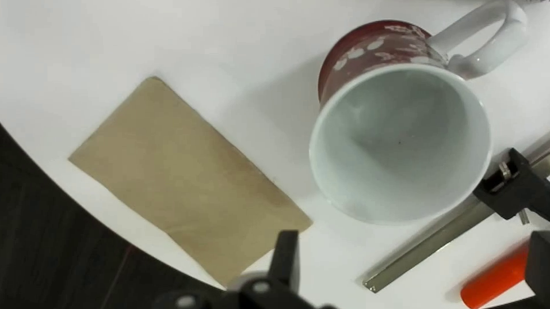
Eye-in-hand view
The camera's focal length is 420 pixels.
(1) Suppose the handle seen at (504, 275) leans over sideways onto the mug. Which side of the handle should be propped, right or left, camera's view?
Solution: left
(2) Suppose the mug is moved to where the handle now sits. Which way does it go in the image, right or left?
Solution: right
